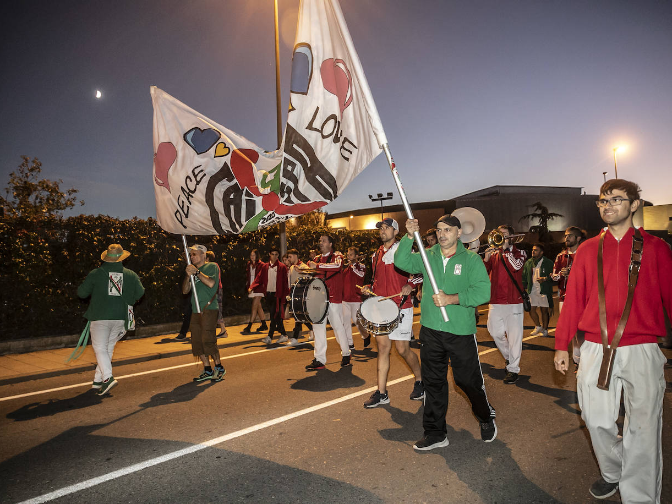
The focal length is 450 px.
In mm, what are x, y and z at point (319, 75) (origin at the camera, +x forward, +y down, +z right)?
(4270, -1694, -161)

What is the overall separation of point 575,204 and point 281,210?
56169 millimetres

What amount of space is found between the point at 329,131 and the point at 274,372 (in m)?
4.46

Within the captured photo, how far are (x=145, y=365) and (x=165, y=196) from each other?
13.3 feet

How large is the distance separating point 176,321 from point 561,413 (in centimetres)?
996

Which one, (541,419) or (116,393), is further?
(116,393)

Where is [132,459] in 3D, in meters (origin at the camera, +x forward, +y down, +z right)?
(4.02, 1.89, -1.86)

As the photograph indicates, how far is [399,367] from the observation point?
7.38 meters

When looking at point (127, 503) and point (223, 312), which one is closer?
point (127, 503)

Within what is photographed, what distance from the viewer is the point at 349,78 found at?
14.0 feet

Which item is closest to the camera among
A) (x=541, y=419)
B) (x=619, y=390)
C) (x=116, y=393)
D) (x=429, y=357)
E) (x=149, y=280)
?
(x=619, y=390)

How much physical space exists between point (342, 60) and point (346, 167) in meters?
1.00

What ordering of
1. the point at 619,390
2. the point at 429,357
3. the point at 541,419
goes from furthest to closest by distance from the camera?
the point at 541,419, the point at 429,357, the point at 619,390

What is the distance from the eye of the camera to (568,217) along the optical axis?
5235 cm

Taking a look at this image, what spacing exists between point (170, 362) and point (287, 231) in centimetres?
912

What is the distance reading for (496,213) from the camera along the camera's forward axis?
48413 millimetres

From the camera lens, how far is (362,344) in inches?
397

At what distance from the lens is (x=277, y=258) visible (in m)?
11.5

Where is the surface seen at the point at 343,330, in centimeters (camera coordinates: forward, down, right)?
(789, 138, 12)

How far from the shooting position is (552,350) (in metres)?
8.73

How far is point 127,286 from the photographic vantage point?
6.61 metres

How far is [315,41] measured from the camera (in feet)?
13.7

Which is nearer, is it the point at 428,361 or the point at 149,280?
the point at 428,361
